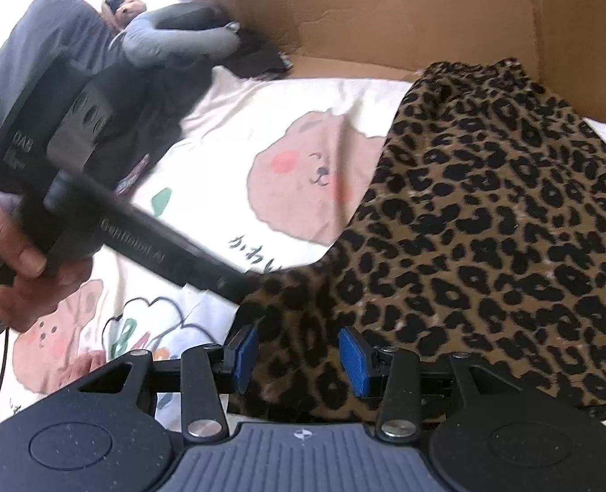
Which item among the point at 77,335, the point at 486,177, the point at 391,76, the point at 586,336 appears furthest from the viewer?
the point at 391,76

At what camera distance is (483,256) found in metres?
0.23

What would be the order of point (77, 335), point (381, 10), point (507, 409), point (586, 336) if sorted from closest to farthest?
1. point (507, 409)
2. point (586, 336)
3. point (77, 335)
4. point (381, 10)

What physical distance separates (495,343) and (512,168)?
0.16 meters

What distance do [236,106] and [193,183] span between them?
0.20 meters

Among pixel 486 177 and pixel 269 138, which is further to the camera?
pixel 269 138

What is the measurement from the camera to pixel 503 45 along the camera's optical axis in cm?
32.1

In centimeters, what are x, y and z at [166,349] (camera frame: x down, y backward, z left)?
(10.2, -29.8, 13.7)

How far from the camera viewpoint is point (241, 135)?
511 millimetres

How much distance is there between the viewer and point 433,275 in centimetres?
24.0

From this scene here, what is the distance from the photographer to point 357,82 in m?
0.49

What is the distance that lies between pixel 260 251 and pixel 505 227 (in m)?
0.24

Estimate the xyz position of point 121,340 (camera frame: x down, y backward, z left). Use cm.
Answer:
(10.5, -32.1, 20.5)

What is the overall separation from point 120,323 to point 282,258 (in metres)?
0.21

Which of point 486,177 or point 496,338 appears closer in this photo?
point 496,338

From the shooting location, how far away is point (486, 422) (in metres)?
0.05

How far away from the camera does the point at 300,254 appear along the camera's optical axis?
1.066 feet

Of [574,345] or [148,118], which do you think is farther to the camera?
[148,118]

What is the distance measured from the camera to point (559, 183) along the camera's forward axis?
0.23 m

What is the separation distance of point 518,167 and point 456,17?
0.26m

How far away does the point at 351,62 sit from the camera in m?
0.55

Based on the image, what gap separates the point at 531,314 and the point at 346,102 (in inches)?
15.55

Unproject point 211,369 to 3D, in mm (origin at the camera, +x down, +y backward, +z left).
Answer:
(35, -87, 26)
